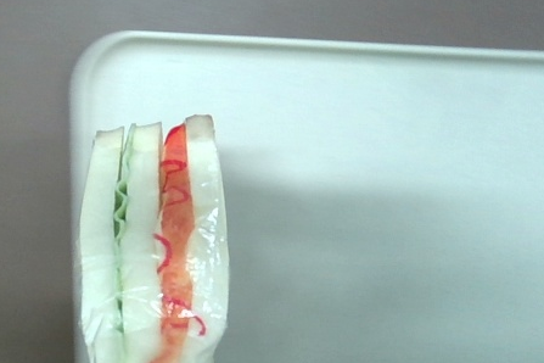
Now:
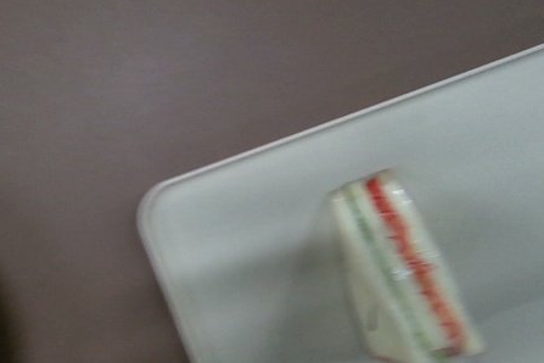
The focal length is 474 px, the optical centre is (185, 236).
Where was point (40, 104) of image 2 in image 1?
out of view
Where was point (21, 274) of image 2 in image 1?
out of view
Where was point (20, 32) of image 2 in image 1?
out of view
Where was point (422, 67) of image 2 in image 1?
[540, 29]
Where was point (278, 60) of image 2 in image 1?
out of view
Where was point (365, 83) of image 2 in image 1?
[458, 19]
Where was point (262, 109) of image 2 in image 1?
out of view
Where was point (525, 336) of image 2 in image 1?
out of view
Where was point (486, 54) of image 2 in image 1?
out of view
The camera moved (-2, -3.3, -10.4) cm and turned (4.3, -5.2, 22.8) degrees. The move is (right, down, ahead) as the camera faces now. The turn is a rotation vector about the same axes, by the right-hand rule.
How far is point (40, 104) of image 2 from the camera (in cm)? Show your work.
Same point in image 1: out of view, so can't triangulate
Depth by eye ≈ 36.7 cm
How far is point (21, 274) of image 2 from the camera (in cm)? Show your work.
Same point in image 1: out of view, so can't triangulate
Depth by eye ≈ 40.1 cm
